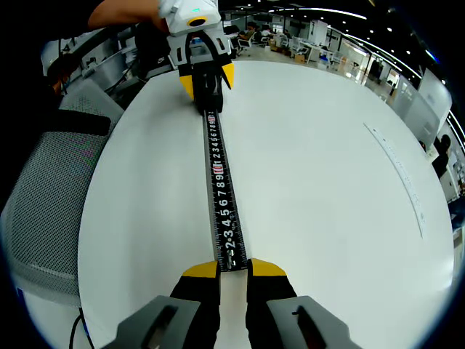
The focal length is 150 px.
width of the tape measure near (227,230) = 2.5 centimeters
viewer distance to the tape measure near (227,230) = 12.9 centimeters
